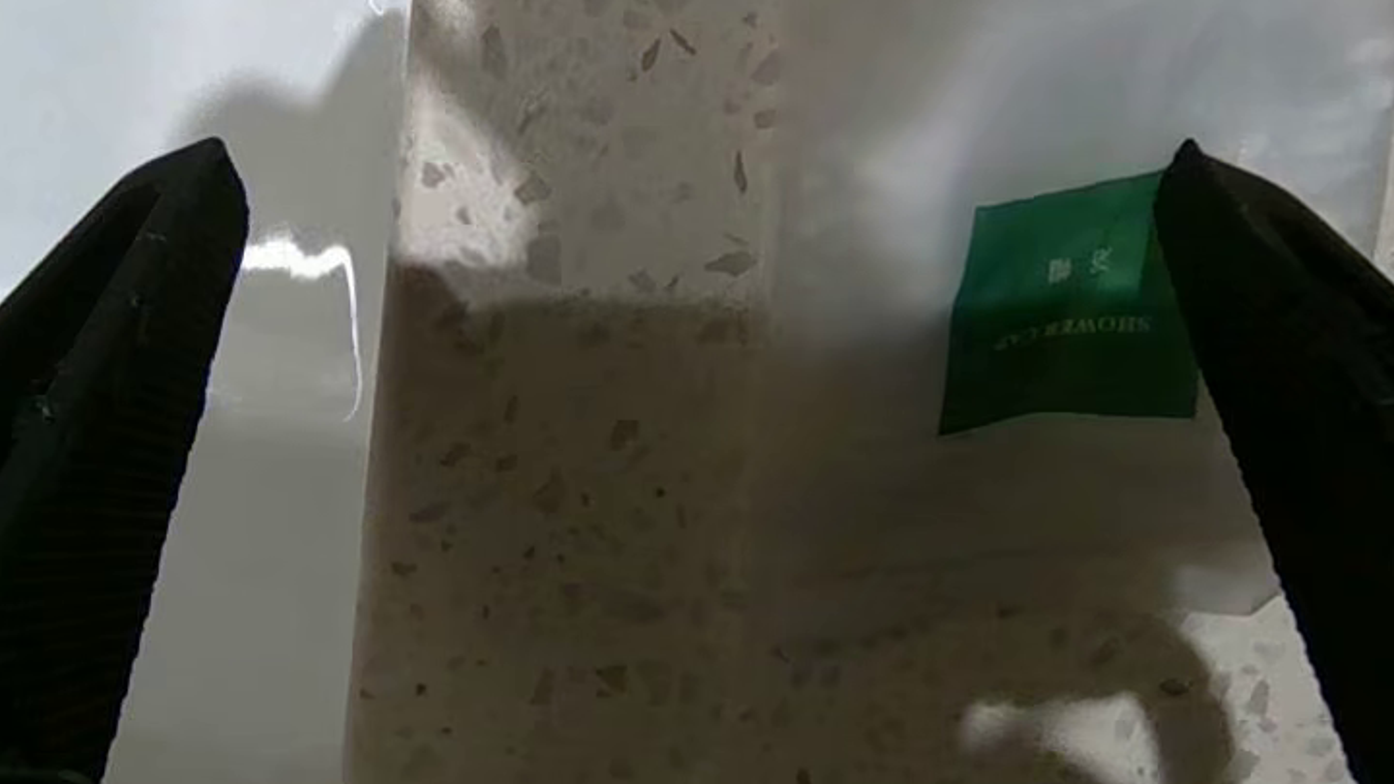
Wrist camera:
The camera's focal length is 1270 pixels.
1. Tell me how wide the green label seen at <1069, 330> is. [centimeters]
Roughly 2 cm.
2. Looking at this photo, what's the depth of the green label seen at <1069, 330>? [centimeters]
That's 13 cm.
